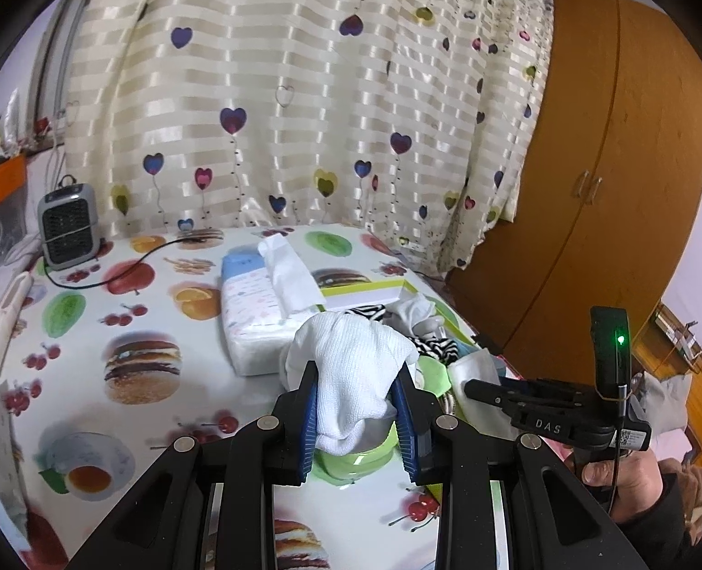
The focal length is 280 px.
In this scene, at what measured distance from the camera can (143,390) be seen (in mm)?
201

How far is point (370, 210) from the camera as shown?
0.793 metres

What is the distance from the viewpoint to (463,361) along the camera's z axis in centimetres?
25.5

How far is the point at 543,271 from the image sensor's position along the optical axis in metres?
0.822

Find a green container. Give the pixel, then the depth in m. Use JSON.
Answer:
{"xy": [355, 461], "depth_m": 0.163}

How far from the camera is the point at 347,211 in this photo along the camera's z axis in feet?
2.455

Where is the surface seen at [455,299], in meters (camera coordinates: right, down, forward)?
(0.461, 0.061, 1.177)

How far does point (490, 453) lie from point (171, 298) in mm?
375

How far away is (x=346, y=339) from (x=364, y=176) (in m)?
0.639

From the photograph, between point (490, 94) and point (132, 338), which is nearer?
point (132, 338)

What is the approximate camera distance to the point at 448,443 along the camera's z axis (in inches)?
2.68

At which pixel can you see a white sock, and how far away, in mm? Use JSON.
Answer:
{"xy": [355, 360], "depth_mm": 103}

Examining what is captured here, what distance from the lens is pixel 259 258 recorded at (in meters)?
0.307

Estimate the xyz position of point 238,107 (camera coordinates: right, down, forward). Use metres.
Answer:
(-0.247, -0.392, 0.493)

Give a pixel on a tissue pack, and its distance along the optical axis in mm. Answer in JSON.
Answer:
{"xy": [255, 315], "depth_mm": 237}

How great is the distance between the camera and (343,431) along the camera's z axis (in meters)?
0.094

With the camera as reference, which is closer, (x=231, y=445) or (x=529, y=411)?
(x=231, y=445)

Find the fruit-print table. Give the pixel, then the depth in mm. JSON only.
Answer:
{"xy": [127, 315], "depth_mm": 268}

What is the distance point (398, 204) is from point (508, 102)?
1.784 feet

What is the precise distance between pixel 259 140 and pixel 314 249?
30.0 cm
